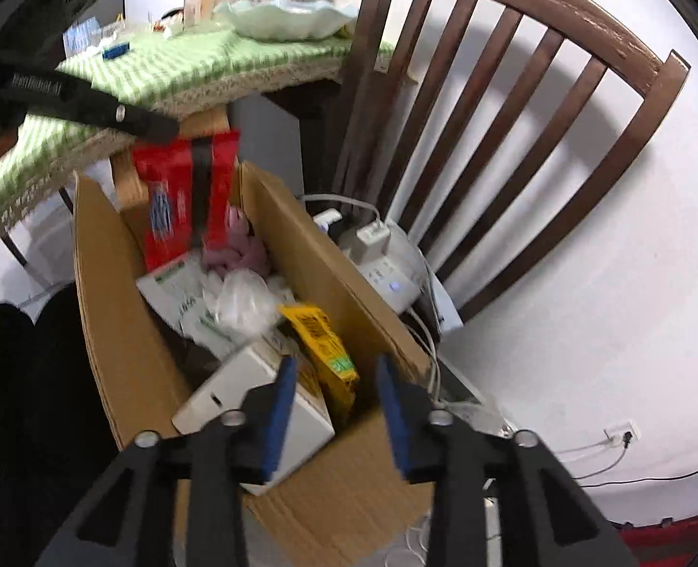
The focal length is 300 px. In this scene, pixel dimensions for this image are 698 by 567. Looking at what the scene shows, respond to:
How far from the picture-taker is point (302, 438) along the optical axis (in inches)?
5.90

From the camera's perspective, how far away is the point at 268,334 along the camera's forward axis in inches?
9.21

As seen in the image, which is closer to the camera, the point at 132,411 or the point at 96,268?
the point at 132,411

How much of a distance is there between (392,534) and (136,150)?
286mm

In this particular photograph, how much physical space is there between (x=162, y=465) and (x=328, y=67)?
1.472ft

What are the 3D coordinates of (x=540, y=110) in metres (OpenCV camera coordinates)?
(0.226, -0.203, 0.247)

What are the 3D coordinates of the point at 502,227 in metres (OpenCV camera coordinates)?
(0.225, -0.082, 0.385)

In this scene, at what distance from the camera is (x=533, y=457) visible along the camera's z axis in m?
0.057

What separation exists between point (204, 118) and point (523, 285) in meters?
0.595

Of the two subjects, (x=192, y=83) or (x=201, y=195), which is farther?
(x=192, y=83)

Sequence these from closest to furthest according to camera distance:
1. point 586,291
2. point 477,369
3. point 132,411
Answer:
point 132,411 → point 586,291 → point 477,369

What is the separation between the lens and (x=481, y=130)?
0.297 metres

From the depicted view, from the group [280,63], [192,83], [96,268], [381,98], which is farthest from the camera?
[381,98]

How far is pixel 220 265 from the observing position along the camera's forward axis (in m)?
0.308

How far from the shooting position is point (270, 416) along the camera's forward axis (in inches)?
3.14

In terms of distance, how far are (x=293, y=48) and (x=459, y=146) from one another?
0.252 meters

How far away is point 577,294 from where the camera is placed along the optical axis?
42.2 cm

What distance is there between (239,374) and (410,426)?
106 mm

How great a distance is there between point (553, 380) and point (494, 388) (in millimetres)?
194

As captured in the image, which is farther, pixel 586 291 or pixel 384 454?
pixel 586 291

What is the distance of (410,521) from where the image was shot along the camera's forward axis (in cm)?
14.7

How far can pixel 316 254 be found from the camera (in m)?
0.267

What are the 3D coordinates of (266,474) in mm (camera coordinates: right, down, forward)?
(-21, 49, 62)
